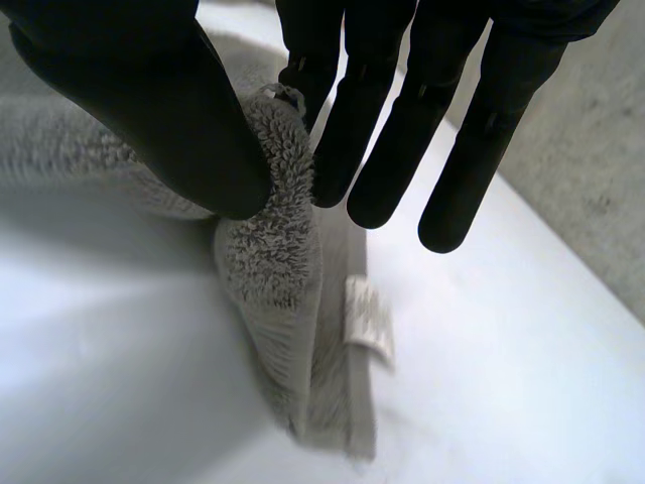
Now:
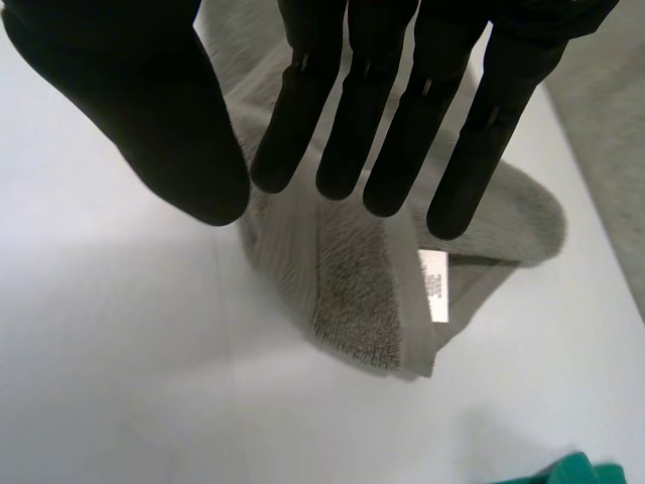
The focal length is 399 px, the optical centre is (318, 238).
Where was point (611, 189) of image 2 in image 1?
[569, 208]
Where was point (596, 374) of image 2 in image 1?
out of view
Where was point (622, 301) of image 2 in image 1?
[621, 307]
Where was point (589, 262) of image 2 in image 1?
[583, 281]
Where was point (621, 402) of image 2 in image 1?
out of view
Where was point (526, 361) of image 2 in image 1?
[607, 409]
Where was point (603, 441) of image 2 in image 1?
out of view
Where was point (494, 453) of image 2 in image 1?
out of view
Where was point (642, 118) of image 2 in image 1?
[573, 143]
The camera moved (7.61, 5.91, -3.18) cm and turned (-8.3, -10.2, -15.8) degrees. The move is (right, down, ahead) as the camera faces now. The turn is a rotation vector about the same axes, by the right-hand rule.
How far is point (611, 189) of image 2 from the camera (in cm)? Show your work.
In image 1: (569, 208)
Lens distortion: small
With the camera's turn undone = (569, 208) rotated by (8.3, 10.2, 15.8) degrees = (691, 233)
Parallax in x = 691 - 611 = 80 px
Pixels from centre = 691 - 318 = 373 px
Depth = (focal length × move right - pixels from centre × move ahead) / parallax = (399 × 7.61 - 373 × (-3.18)) / 80 = (3036.39 - (-1186.14)) / 80 = 4222.53 / 80 = 52.8 cm
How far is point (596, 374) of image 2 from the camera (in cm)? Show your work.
In image 1: out of view, so can't triangulate
Depth by eye ≈ 38.4 cm
